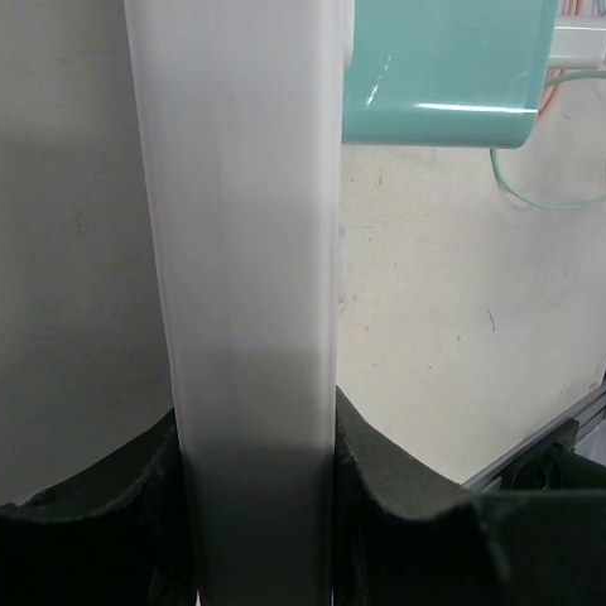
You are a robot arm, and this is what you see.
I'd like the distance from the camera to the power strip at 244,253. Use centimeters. 7.7 cm
